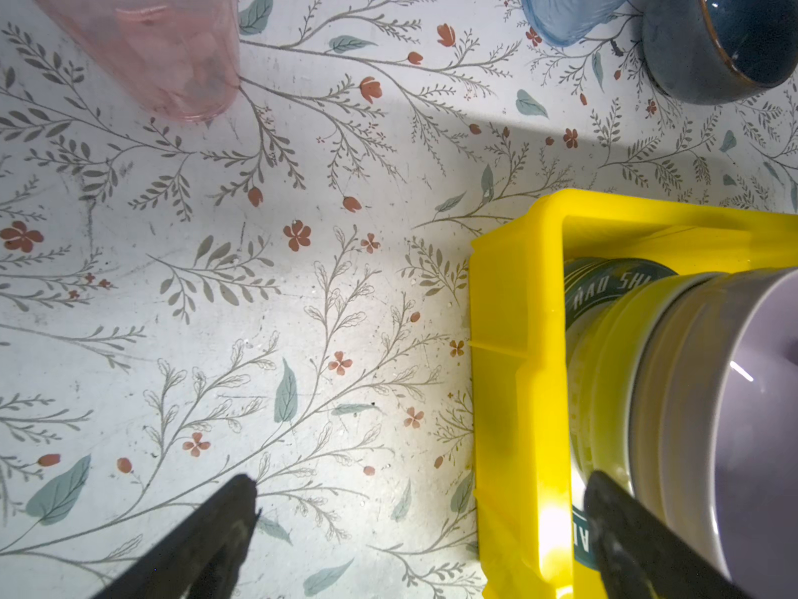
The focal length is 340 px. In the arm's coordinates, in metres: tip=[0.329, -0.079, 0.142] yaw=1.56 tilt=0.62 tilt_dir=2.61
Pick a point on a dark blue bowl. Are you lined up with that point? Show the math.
Dark blue bowl: at (720, 48)
Going straight down, the gripper lands at: (346, 398)
Offset right in the image ~ 0.267 m
Offset up in the image ~ 0.237 m
Image right, in the arm's axes = (cos(yaw), sin(yaw)) = (cos(1.56), sin(1.56)) = (0.011, 1.000)
Image up, in the arm's axes = (-sin(yaw), cos(yaw)) = (-1.000, 0.011)
Move = offset right * image right + offset up * image up = 0.267 * (0.011, 1.000) + 0.237 * (-1.000, 0.011) = (-0.234, 0.270) m
Goal = tip + move = (0.329, -0.079) + (-0.234, 0.270) = (0.095, 0.191) m
Length of the move = sqrt((-0.234)**2 + 0.270**2) = 0.357 m
Lined up (within 0.02 m)? 0.357 >= 0.02, so no
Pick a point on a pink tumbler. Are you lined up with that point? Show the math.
Pink tumbler: at (165, 44)
Going straight down, the gripper lands at: (346, 398)
Offset right in the image ~ -0.081 m
Offset up in the image ~ 0.145 m
Image right, in the arm's axes = (cos(yaw), sin(yaw)) = (cos(1.56), sin(1.56)) = (0.011, 1.000)
Image up, in the arm's axes = (-sin(yaw), cos(yaw)) = (-1.000, 0.011)
Move = offset right * image right + offset up * image up = -0.081 * (0.011, 1.000) + 0.145 * (-1.000, 0.011) = (-0.146, -0.079) m
Goal = tip + move = (0.329, -0.079) + (-0.146, -0.079) = (0.183, -0.158) m
Length of the move = sqrt((-0.146)**2 + (-0.079)**2) = 0.166 m
Lined up (within 0.02 m)? 0.166 >= 0.02, so no
